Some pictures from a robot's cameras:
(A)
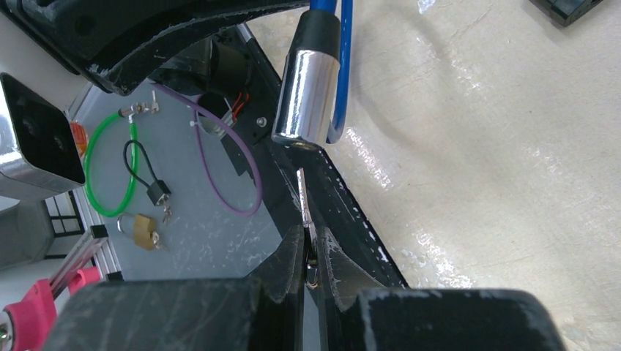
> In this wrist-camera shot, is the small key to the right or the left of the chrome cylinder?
Left
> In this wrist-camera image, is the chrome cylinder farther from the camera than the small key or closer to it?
Closer
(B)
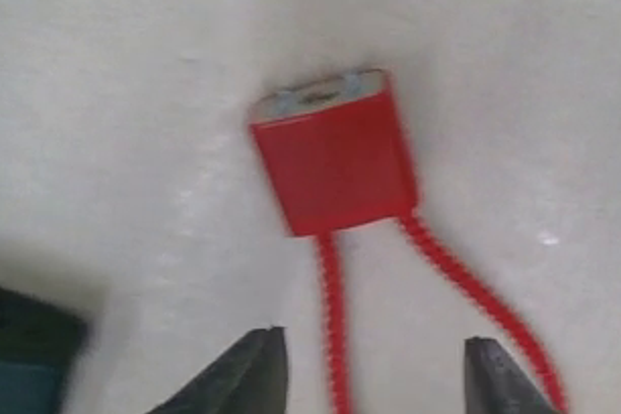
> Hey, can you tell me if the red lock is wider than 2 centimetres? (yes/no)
Yes
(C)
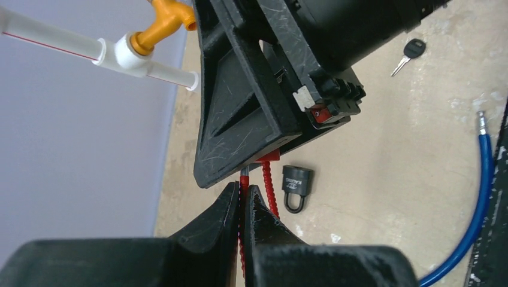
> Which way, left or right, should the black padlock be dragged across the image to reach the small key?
Right
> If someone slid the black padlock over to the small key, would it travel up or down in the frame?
Up
